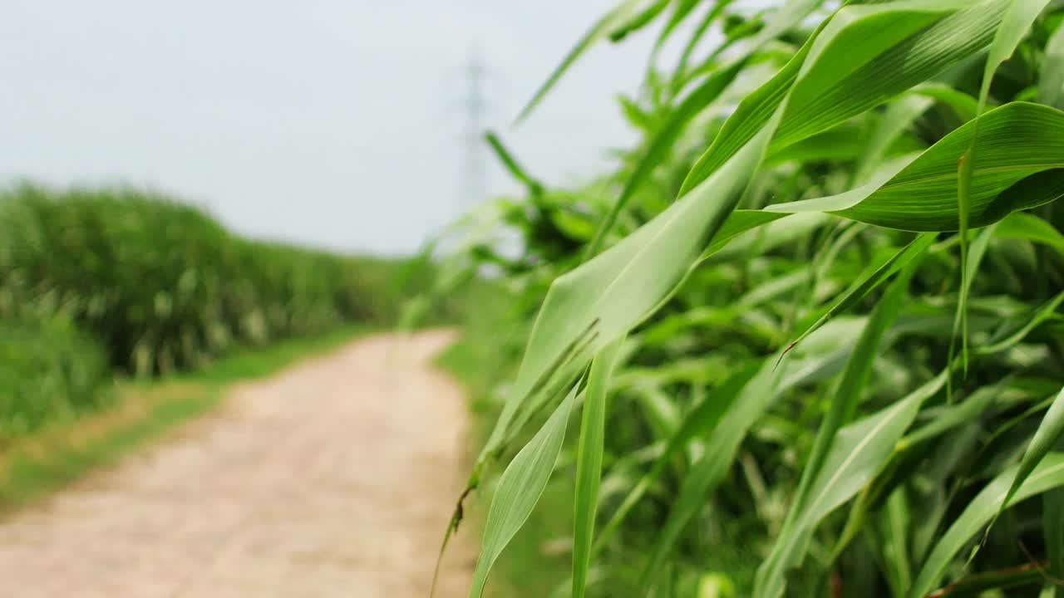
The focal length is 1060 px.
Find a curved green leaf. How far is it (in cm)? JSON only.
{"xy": [520, 492], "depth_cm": 91.3}
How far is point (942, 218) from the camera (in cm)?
101.6
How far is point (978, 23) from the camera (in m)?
1.014
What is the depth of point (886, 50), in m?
0.981
